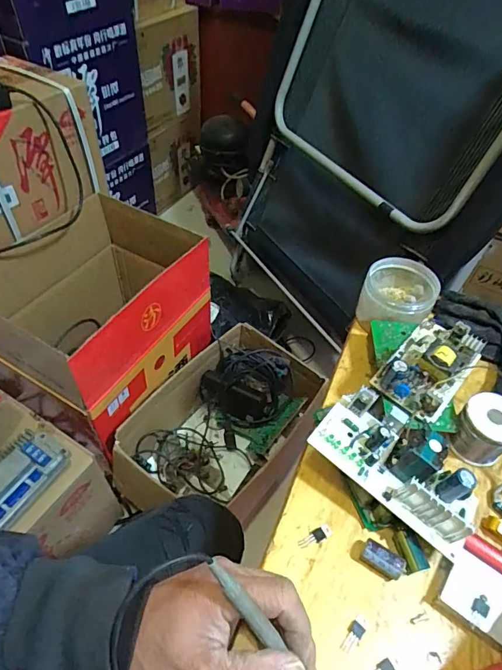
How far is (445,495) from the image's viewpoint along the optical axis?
364 millimetres

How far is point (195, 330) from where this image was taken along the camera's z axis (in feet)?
3.22

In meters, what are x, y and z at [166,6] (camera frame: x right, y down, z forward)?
(-0.226, -0.871, 1.154)

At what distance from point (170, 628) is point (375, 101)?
34.69 inches

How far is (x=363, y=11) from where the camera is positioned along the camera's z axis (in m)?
0.79

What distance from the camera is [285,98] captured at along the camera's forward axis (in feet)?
3.09

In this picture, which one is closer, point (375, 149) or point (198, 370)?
point (375, 149)

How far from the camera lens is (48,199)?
2.738 ft

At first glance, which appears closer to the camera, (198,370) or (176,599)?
(176,599)

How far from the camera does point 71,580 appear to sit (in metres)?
0.30

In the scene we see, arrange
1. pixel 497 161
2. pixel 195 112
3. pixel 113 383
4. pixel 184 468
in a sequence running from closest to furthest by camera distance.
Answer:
pixel 497 161 < pixel 113 383 < pixel 184 468 < pixel 195 112

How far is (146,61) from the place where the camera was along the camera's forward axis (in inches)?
46.21

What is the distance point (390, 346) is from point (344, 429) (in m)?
0.13

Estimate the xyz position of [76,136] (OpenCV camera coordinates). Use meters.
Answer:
(-0.327, -0.371, 0.812)

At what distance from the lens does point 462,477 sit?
13.96 inches

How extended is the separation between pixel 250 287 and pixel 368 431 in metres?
0.90

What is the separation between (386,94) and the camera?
2.633 feet

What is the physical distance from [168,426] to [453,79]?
0.82m

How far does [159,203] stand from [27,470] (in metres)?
1.17

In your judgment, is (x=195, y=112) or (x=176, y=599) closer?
(x=176, y=599)

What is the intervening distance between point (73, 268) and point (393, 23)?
77.0 cm

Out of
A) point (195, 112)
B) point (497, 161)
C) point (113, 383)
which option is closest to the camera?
point (497, 161)

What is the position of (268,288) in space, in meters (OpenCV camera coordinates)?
(0.048, -0.131, 1.215)
